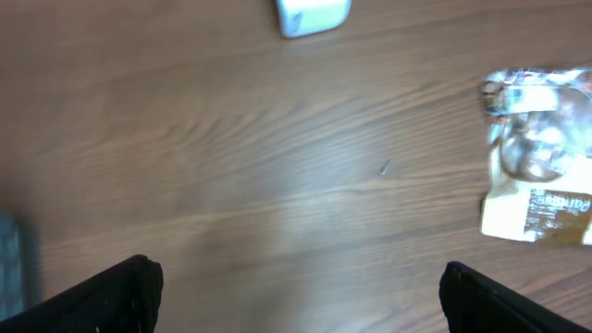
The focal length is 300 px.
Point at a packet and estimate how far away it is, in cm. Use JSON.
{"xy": [537, 203], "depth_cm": 36.0}
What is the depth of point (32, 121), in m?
0.39
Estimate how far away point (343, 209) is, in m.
0.39
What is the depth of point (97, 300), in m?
0.07
